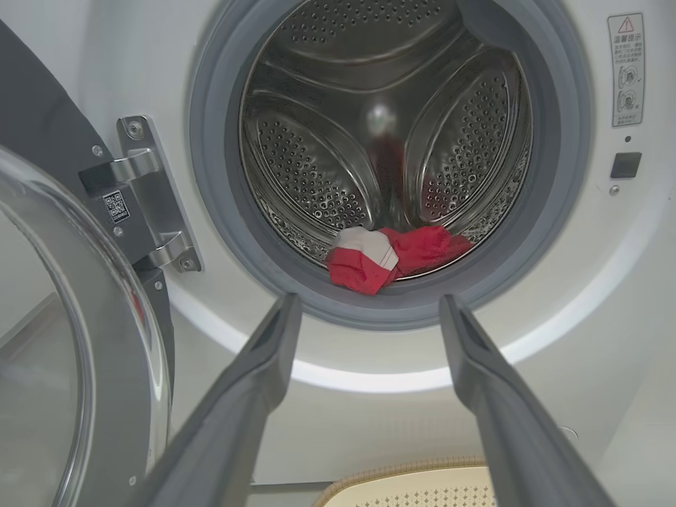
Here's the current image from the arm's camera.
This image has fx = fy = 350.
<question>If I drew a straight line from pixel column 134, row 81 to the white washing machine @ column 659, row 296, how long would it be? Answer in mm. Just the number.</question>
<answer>488</answer>
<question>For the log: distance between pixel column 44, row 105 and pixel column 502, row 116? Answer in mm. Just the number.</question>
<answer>544</answer>
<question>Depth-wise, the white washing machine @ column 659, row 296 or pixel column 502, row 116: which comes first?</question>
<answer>white washing machine @ column 659, row 296</answer>
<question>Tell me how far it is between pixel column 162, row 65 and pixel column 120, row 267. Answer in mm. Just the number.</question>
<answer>146</answer>
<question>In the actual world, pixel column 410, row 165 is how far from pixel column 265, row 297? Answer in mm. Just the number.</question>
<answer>345</answer>
